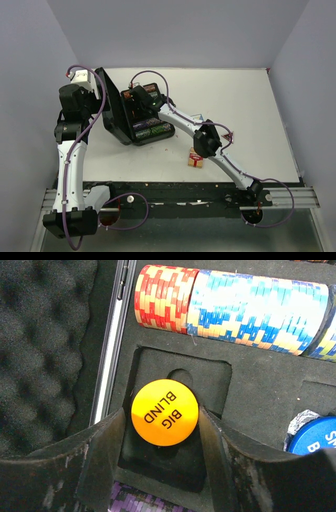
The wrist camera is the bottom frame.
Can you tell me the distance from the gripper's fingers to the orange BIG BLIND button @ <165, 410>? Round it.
1 cm
